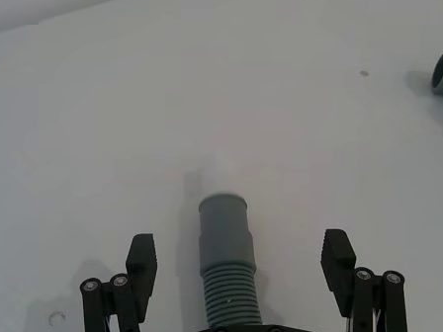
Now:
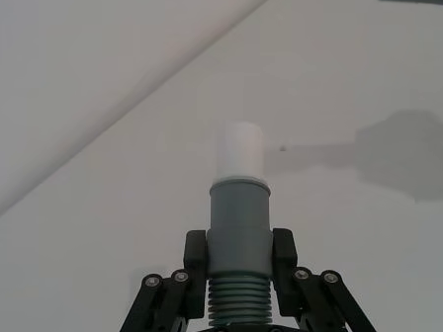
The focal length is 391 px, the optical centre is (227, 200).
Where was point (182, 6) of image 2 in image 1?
out of view
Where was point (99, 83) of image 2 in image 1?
out of view
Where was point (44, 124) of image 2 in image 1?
out of view
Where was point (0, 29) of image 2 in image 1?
out of view
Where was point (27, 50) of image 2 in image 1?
out of view
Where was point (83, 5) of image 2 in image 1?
out of view
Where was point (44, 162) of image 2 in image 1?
out of view
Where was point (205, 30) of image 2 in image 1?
out of view
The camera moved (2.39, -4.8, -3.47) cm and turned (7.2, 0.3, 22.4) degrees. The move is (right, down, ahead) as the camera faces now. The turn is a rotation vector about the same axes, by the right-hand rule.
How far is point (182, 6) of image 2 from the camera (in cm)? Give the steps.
Same point in image 1: out of view, so can't triangulate
Estimated depth: about 48.5 cm
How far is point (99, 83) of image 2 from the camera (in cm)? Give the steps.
Same point in image 1: out of view, so can't triangulate
Estimated depth: about 43.1 cm
